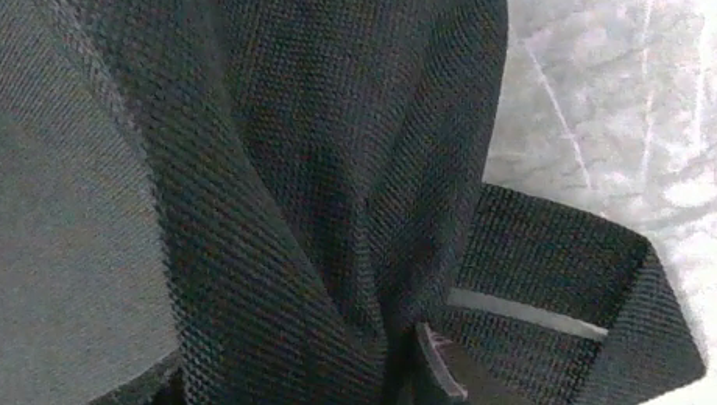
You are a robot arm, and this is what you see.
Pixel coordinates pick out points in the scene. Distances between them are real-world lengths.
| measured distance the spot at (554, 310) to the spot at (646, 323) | 2.0 centimetres |
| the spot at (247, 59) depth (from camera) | 12.1 centimetres |
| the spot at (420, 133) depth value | 14.0 centimetres |
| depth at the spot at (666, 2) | 14.3 centimetres |
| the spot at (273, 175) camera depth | 12.1 centimetres |
